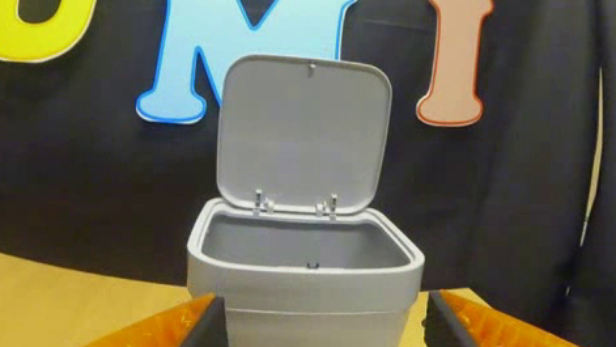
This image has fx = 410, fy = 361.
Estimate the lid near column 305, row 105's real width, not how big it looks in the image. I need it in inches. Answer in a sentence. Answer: The estimated width of the lid near column 305, row 105 is 7.5 in.
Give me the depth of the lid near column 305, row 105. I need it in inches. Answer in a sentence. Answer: From where the picture was taken, the lid near column 305, row 105 is about 18.1 in away.
